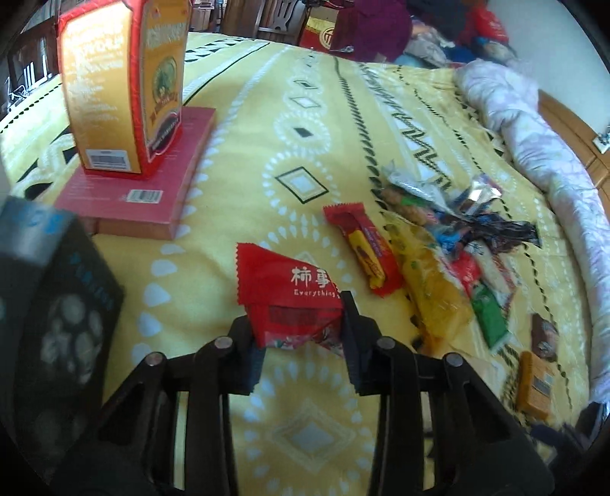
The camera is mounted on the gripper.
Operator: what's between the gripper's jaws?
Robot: a red packet with white writing
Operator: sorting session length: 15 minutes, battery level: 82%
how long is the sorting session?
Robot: the sorting session is 15 minutes long.
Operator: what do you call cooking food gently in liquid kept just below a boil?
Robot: simmering
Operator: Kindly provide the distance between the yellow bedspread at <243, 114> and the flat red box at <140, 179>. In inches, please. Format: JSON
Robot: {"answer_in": 6.5}
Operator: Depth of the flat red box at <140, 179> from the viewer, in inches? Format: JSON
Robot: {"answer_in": 5.7}
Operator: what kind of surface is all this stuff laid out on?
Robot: a bed with a patterned cover
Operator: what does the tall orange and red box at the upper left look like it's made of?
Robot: printed cardboard
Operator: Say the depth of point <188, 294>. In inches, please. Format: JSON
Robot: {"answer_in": 5.0}
